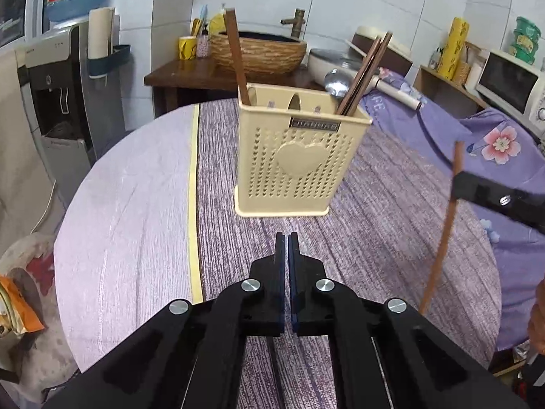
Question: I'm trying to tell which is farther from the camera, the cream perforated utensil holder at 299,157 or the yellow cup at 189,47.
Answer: yellow cup

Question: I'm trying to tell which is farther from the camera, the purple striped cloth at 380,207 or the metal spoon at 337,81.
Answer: purple striped cloth

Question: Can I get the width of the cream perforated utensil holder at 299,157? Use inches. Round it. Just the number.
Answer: 5

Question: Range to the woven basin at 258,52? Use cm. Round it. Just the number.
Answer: 69

